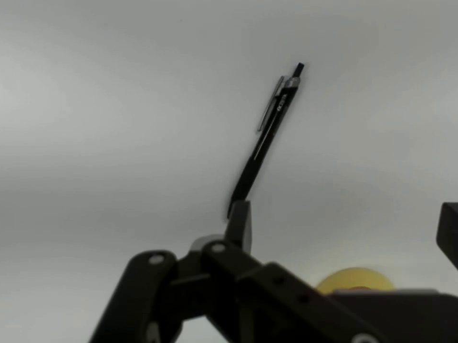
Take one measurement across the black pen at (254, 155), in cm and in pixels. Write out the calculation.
Actual span ≈ 13.6 cm
Opposite edges: (227, 215), (297, 65)
Span in the image = √((297 - 227)² + (215 - 65)²) = 166 px
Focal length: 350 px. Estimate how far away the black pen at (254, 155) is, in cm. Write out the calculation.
Distance from the camera = focal length × actual span / span in the image = 350 × 13.6 / 166 = 28.7 cm
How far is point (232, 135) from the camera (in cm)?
27.7
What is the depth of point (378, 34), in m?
0.253
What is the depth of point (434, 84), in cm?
26.8
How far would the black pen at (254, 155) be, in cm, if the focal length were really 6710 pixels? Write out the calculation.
Distance from the camera = focal length × actual span / span in the image = 6710 × 13.6 / 166 = 549.7 cm
